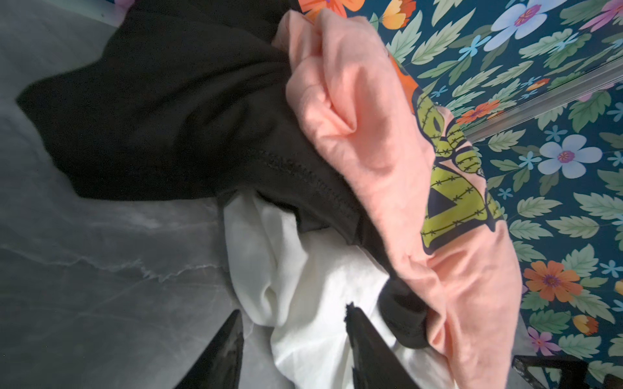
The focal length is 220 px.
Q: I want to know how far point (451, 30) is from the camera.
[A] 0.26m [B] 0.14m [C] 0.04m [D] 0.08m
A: [A]
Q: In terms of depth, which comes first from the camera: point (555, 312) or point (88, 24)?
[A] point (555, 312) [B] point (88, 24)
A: [B]
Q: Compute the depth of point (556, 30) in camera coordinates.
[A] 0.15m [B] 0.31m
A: [B]
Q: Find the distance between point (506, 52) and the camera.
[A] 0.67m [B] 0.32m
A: [B]
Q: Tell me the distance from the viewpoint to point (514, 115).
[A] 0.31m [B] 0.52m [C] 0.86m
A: [B]
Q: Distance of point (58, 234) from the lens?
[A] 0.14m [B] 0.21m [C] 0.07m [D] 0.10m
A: [D]
